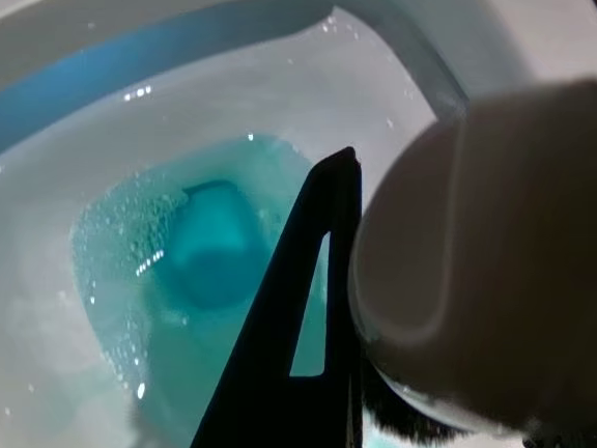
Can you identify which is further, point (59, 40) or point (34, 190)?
point (34, 190)

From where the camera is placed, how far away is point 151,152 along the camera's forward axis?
44.0 cm

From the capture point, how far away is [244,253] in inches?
17.72

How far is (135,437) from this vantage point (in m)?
0.404

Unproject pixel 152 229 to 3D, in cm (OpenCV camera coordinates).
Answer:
(-9.2, 0.3, 44.3)

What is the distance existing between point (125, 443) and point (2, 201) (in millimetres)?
154

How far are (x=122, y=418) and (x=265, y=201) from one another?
157 mm

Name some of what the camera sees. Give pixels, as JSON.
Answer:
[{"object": "handle", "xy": [536, 251]}]

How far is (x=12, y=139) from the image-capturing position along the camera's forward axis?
1.250 ft

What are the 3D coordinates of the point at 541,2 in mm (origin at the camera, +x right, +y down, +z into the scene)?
(112, -102, 297)

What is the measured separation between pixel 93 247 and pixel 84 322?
1.83 inches

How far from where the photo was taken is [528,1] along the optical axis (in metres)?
0.297

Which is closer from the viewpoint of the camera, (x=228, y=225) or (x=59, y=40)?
(x=59, y=40)

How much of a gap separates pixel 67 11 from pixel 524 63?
0.195 m

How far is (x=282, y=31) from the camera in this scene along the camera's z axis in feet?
1.285

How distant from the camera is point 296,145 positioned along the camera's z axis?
42.8 cm

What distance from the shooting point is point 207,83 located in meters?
0.417
